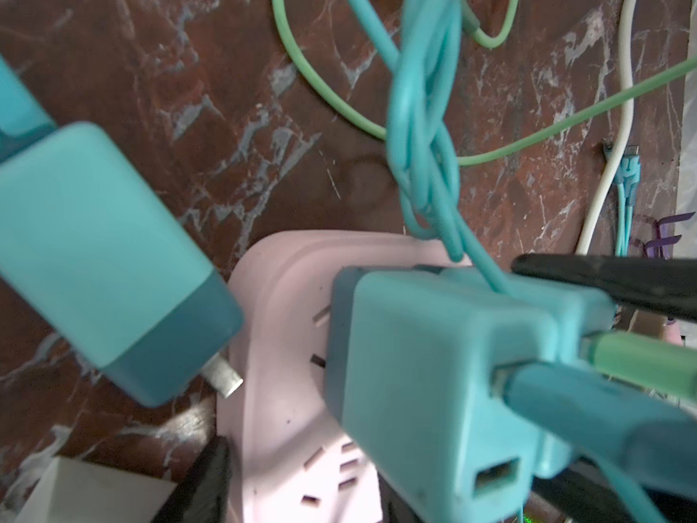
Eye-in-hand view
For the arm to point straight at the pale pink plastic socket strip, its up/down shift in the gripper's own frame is 0.4 centimeters down.
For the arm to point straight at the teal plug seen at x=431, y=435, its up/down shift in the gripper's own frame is 3.7 centimeters up.
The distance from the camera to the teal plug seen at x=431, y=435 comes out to 5.8 centimeters.
